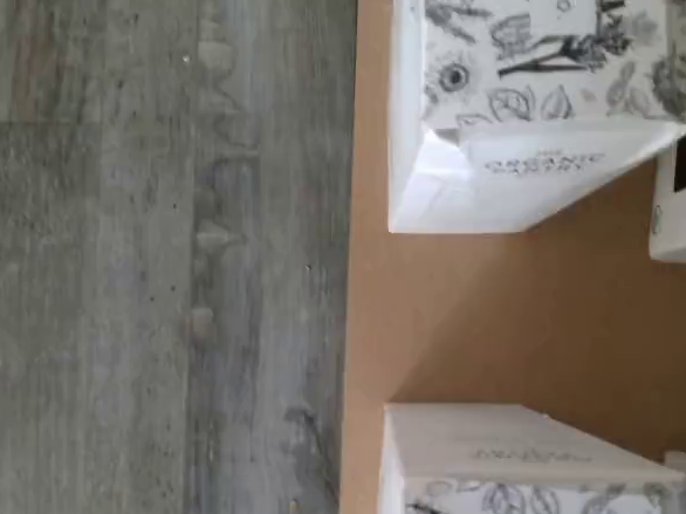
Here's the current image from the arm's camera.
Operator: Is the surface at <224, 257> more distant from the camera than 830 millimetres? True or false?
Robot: false
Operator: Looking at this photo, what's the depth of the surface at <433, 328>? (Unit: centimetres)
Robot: approx. 34.0 centimetres
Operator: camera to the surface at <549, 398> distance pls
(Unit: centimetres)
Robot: approx. 33.3 centimetres
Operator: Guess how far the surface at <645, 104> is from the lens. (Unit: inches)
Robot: approx. 6.2 inches
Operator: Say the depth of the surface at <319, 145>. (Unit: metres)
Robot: approx. 0.423 metres
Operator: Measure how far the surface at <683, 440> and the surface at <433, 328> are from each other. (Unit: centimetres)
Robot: approx. 12.8 centimetres
